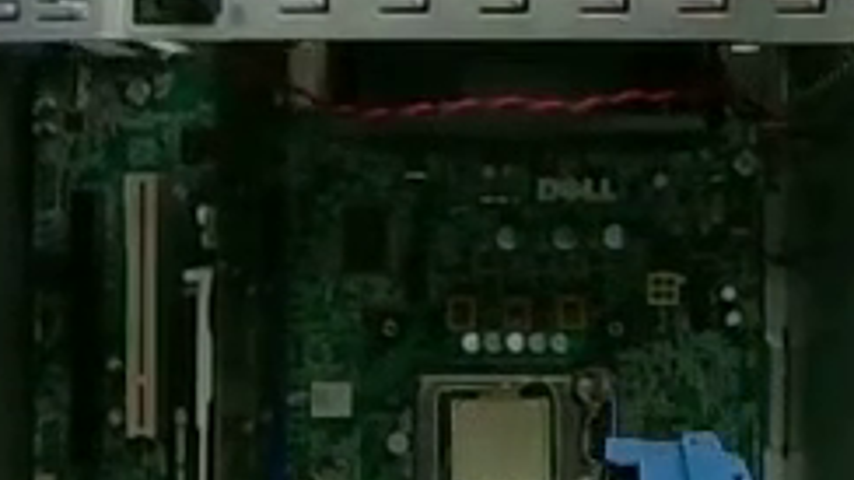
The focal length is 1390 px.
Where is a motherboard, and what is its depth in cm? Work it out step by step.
Location: (351, 338)
Opposite edges: (37, 422), (761, 436)
Span in pixels = √((761 − 37)² + (436 − 422)²) = 724 px
Actual span ≈ 24.0 cm
Distance = focal length × actual span / span in pixels = 1390 × 24.0 / 724 = 46.1 cm
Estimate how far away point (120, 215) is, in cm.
45.8
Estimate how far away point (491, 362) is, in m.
0.46
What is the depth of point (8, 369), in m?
0.44
